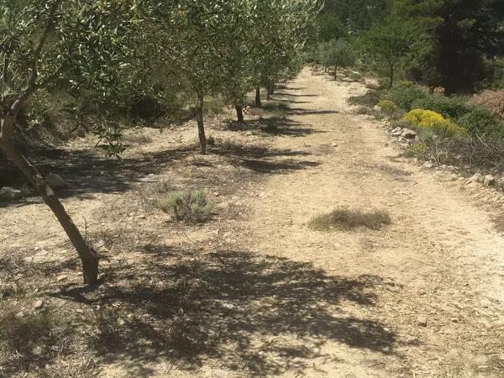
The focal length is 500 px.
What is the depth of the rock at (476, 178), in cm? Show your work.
Edges: (469, 177), (484, 177)
Real size ≈ 35.3 cm
Apparent size = 484 − 469 = 15 px
Distance = focal length × real size / apparent size = 500 × 35.3 / 15 = 1176.7 cm
